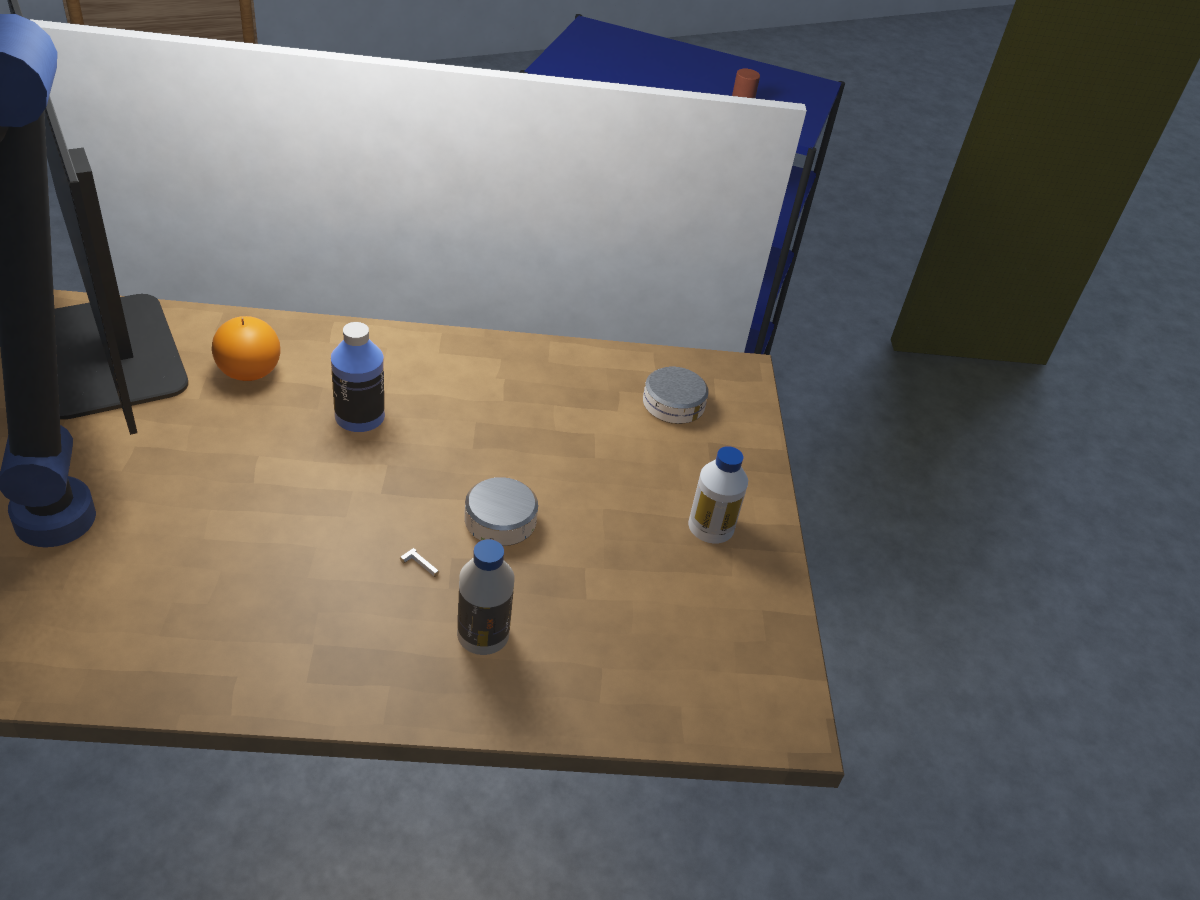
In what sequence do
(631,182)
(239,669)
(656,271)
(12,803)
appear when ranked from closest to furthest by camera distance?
(239,669)
(631,182)
(656,271)
(12,803)

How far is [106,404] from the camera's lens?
4.489 feet

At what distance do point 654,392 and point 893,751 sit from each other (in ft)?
3.862

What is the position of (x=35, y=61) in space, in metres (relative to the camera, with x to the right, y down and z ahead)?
(-0.444, -0.306, 0.875)

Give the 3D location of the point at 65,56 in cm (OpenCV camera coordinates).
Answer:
(-72.7, -53.5, 151.2)

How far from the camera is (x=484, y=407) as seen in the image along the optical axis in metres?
1.458

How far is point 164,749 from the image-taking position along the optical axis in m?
2.083

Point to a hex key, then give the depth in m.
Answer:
[419,561], 1.250 m

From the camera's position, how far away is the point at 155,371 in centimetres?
142.1

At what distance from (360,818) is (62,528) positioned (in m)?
1.027

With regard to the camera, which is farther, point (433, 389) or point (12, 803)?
point (12, 803)

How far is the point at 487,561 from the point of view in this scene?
3.587 ft

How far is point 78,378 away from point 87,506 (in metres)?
0.250

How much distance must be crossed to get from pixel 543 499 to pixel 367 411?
0.246 meters

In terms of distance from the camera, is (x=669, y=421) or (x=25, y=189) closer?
(x=25, y=189)

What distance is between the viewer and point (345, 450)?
1.372m

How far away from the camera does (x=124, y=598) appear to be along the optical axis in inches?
46.30

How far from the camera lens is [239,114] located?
5.150 feet
